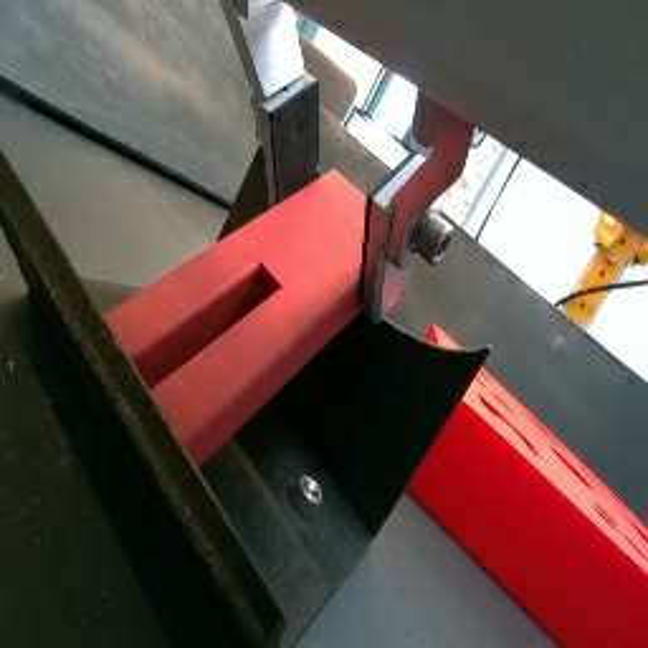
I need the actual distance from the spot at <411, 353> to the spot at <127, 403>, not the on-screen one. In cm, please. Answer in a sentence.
A straight line from the spot at <411, 353> to the spot at <127, 403> would be 10.1 cm long.

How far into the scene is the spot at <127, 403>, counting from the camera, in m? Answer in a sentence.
In camera coordinates, the spot at <127, 403> has a depth of 0.071 m.

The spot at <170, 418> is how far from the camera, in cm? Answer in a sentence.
From the lens, the spot at <170, 418> is about 9.4 cm away.

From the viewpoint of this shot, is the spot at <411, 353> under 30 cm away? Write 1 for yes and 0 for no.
1

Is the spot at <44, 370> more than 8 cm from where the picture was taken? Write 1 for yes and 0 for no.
1

